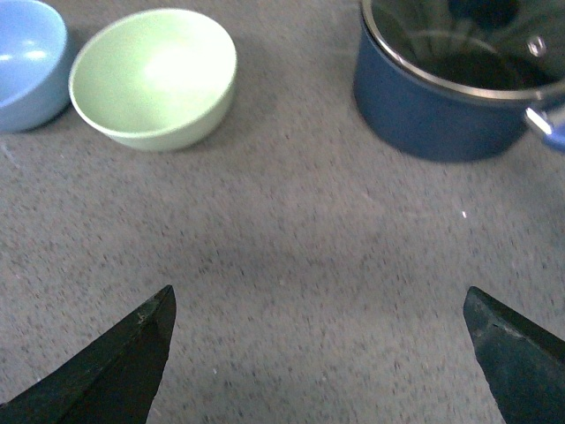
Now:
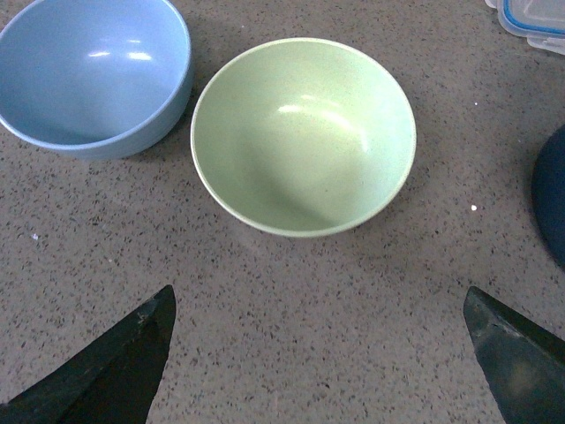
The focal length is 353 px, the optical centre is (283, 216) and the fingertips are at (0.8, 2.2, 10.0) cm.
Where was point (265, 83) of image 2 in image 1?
[129, 50]
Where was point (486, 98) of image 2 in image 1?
[317, 40]
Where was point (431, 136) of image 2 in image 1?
[277, 73]
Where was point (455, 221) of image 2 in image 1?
[301, 126]
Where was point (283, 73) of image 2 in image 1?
[141, 41]
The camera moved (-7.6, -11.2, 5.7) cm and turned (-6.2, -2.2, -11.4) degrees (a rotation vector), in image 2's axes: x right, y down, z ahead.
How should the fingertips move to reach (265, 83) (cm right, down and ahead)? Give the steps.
Same point in image 1: (129, 50)
Lens distortion: small
Without the rotation = (129, 50) rotated by (6.2, 2.2, 11.4) degrees = (177, -24)
Parallax in y = -24 - 83 = -107 px
Pixels from centre = -24 - 216 = -240 px
Depth = (focal length * move down - pixels from centre * move ahead) / parallax = (353 * (-11.2) - (-240) * 5.7) / (-107) = (-3953.6 - (-1368)) / (-107) = -2585.6 / (-107) = 24.2 cm
Right of the camera = (x - centre x) * depth / focal length = (265 - 283) * 24.2 / 353 = -1.2 cm
Down from the camera = (y - centre y) * depth / focal length = (83 - 216) * 24.2 / 353 = -9.1 cm
Offset = (right, down, depth) - fingertips = (-1.2, -9.1, 24.2) - (0.8, 2.2, 10.0) = (-2.0, -11.3, 14.2) cm
Would the fingertips close on that exact spot? no
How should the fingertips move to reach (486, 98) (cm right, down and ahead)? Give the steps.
Same point in image 1: (317, 40)
Lens distortion: small
Without the rotation = (317, 40) rotated by (6.2, 2.2, 11.4) degrees = (374, 1)
Parallax in x = 374 - 486 = -112 px
Pixels from centre = 374 - 283 = 91 px
Depth = (focal length * move right - pixels from centre * move ahead) / parallax = (353 * (-7.6) - 91 * 5.7) / (-112) = (-2682.8 - 518.7) / (-112) = -3201.5 / (-112) = 28.6 cm
Right of the camera: about 16.7 cm
Down from the camera: about -9.7 cm
Offset = (right, down, depth) - fingertips = (16.7, -9.7, 28.6) - (0.8, 2.2, 10.0) = (15.9, -11.9, 18.6) cm
Would the fingertips close on that exact spot? no
